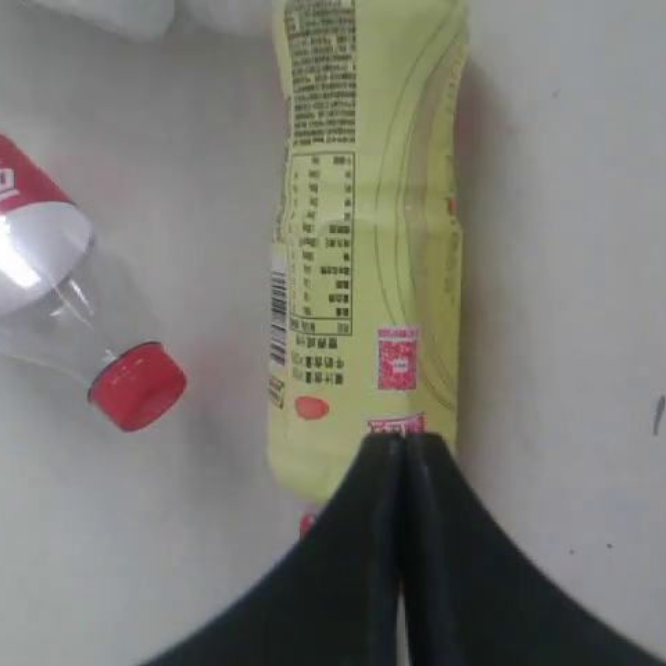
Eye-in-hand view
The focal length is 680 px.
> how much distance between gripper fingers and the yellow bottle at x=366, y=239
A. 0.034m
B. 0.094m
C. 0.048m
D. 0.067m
B
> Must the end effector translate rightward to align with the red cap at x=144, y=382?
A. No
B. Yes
A
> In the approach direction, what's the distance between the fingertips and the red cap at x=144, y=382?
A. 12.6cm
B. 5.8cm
A
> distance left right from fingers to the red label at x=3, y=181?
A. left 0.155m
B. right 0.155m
A
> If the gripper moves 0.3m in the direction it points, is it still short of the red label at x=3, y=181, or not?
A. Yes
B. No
B
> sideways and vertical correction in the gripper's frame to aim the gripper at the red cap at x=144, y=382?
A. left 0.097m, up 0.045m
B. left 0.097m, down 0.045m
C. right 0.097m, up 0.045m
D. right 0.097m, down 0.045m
B
